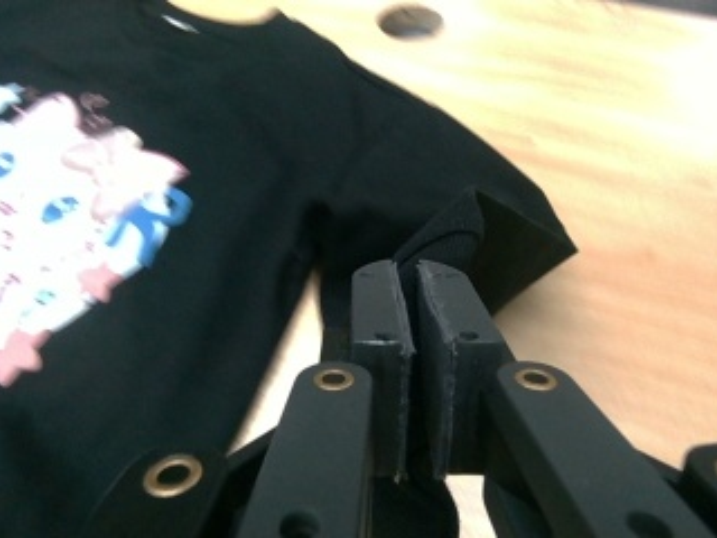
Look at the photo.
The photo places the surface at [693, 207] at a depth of 26 centimeters.
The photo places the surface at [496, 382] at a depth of 7 centimeters.
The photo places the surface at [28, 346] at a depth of 22 centimeters.
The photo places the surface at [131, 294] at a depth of 23 centimeters.
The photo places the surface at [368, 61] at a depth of 34 centimeters.
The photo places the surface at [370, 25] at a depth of 36 centimeters.
